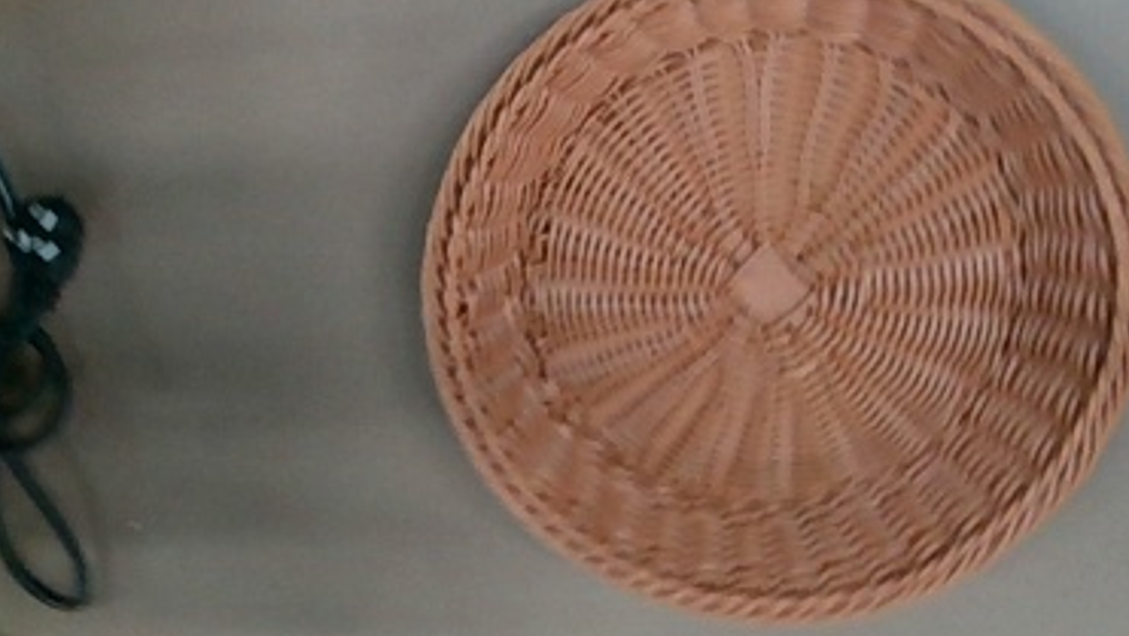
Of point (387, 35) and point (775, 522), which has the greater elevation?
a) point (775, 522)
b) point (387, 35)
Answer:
a)
